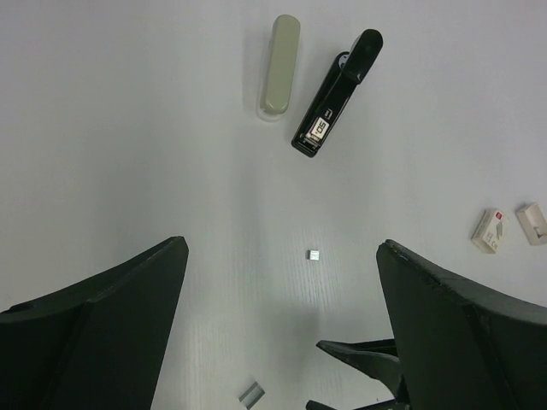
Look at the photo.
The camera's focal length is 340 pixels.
To be level with the stapler, the gripper must still advance 23.9 cm.
The gap between the jaw tips and the oblong bar is about 25.4 cm.
Lining my fingers up with the stapler takes a sideways move of 5.8 cm to the right.
